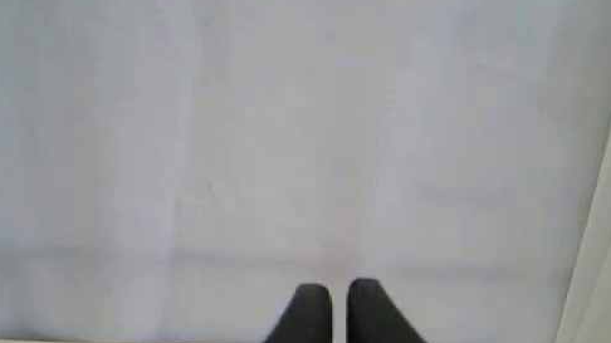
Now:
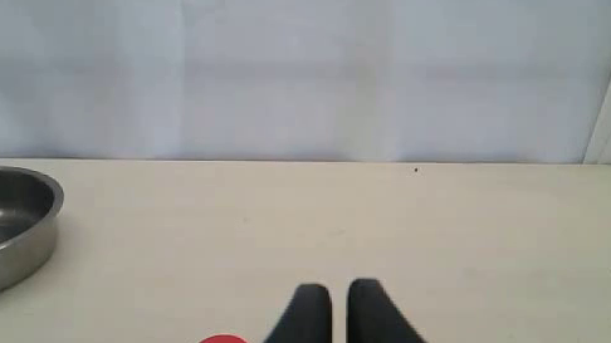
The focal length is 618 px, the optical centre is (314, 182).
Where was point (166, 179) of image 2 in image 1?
out of view
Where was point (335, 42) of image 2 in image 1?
[314, 238]
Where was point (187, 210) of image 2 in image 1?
out of view
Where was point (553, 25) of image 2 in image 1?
[514, 234]
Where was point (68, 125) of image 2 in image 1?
[51, 306]
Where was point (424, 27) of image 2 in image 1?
[396, 229]
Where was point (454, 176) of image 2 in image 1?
out of view
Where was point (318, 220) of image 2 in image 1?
out of view
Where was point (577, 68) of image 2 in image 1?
[538, 273]
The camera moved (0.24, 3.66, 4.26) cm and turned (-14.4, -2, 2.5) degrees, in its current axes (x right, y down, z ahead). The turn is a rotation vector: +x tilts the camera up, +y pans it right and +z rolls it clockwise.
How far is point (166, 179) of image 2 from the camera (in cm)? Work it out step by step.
Same point in image 1: out of view, so can't triangulate
Depth ~ 68.3 cm
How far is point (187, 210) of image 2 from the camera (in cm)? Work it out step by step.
Same point in image 1: out of view, so can't triangulate
Depth ~ 61.8 cm
